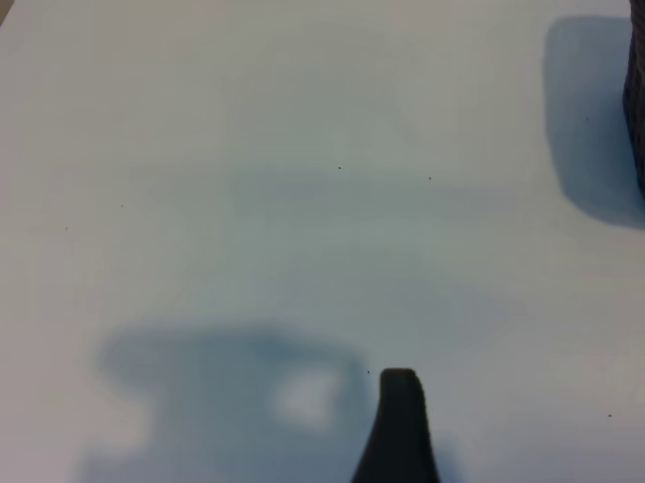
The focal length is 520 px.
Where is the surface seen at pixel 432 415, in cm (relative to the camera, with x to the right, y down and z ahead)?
(4.7, 8.5, 23.7)

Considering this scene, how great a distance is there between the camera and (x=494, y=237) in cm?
28.0

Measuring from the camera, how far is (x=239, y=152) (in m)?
0.309

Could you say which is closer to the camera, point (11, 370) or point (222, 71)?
point (11, 370)

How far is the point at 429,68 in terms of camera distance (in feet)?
1.119

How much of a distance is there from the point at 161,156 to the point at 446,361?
196mm

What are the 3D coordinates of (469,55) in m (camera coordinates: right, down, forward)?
(0.093, -0.114, 0.347)

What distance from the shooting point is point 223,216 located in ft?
0.942

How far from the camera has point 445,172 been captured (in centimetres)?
30.1

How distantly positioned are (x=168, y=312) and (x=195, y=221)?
0.172ft

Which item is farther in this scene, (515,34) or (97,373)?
(515,34)

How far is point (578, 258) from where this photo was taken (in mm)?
274

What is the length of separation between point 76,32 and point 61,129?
0.085m

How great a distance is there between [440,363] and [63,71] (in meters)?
0.294

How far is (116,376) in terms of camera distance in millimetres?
245

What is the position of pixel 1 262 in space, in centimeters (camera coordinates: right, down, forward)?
(-17.0, 1.8, 27.4)

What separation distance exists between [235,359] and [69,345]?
0.265 ft

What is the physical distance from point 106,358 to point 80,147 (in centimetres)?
13.3

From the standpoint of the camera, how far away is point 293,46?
351mm

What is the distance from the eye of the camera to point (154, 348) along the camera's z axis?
0.252m
